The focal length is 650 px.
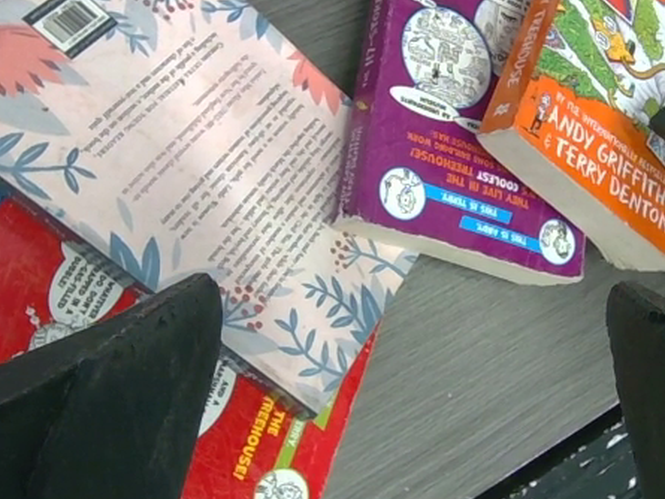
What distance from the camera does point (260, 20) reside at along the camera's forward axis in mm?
297

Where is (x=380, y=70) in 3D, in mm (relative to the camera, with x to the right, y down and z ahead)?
(22, -80, 284)

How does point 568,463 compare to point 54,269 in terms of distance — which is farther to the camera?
point 568,463

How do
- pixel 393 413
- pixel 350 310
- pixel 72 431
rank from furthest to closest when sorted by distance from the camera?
pixel 393 413
pixel 350 310
pixel 72 431

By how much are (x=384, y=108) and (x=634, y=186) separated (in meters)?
0.128

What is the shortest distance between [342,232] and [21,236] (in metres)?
0.126

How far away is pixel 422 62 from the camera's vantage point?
11.54 inches

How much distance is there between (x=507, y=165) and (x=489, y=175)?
1.1 cm

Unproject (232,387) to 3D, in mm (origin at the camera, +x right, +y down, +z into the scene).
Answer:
(-40, 57, 277)

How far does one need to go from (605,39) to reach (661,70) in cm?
4.4

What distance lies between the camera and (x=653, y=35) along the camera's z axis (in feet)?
1.030

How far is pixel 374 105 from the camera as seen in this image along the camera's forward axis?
28.1cm

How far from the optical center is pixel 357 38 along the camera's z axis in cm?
33.4

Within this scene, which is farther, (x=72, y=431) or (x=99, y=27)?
(x=99, y=27)

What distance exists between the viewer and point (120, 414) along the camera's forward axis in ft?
0.346

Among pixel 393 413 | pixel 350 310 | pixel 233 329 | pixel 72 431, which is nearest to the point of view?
pixel 72 431

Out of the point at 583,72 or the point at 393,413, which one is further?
the point at 393,413

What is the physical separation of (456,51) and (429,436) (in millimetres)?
200

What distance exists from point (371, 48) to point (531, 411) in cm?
21.6

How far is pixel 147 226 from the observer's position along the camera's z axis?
259 mm

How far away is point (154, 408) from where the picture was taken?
4.63 inches

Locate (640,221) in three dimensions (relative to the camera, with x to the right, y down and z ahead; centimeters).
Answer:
(14.9, -1.3, 29.7)

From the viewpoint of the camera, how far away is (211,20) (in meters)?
0.289
